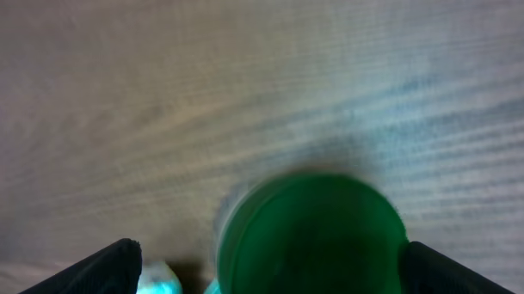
In the wrist cam view, is the green lid @ [281, 273] up or down from where the gripper points, and by how much in m?
Answer:
down by 0.005 m
How far left or right of the fingertips is the green lid @ [281, 273] in m?
Answer:
right by 0.003 m
